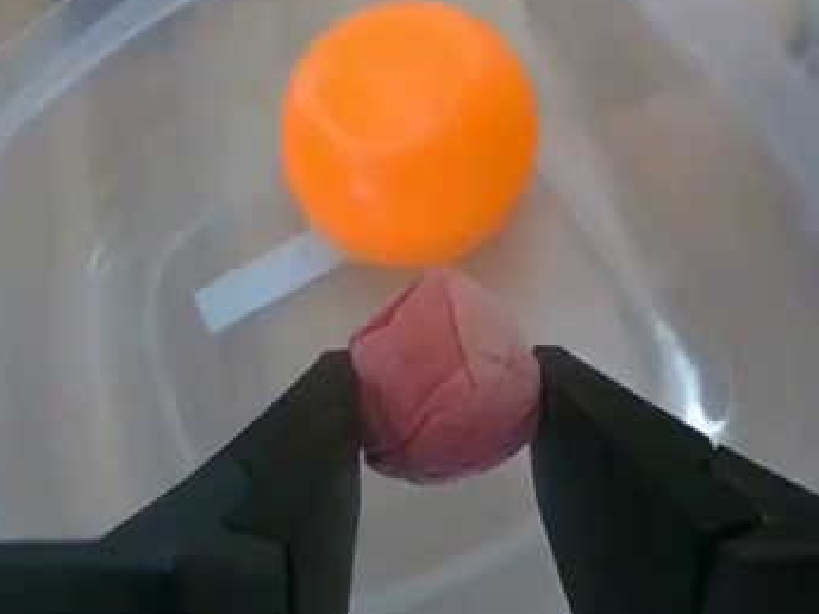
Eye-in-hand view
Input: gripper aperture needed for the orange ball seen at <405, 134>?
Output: Approximately 2.0 inches.
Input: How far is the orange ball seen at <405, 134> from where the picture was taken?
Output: Approximately 5.5 inches.
